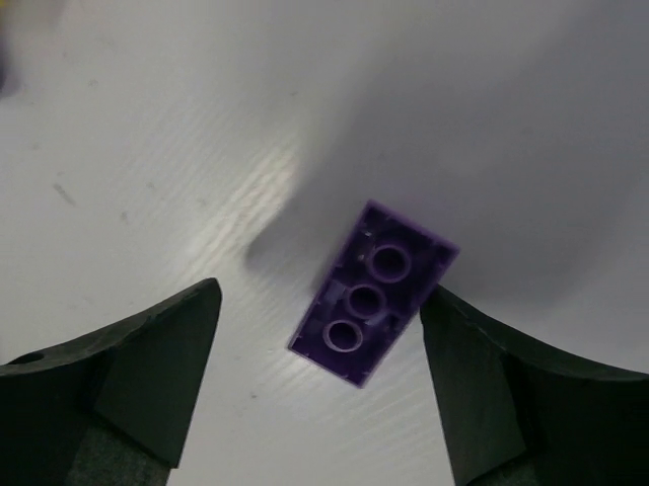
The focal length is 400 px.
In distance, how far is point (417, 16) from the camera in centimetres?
12.0

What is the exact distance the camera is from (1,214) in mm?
176

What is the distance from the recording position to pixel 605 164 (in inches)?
4.86

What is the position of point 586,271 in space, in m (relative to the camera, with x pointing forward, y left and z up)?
(0.136, -0.087, -0.011)

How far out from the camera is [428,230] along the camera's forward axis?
14.1 cm

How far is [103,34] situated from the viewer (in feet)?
0.459

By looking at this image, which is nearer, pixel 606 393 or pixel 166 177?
pixel 606 393

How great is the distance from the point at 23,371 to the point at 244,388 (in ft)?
0.419

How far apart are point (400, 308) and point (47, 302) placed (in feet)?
0.552

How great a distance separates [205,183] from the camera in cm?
15.2

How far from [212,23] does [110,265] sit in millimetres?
110

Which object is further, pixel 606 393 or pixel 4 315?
pixel 4 315

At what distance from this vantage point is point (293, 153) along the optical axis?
0.465 ft

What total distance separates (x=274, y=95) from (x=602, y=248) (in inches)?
4.81

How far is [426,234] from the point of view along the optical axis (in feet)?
0.457

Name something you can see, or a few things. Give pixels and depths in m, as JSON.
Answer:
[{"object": "purple lego", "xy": [373, 292], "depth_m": 0.136}]

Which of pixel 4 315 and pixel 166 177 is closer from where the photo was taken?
pixel 166 177

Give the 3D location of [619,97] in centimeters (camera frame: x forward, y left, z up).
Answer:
(11.7, -8.5, 4.2)
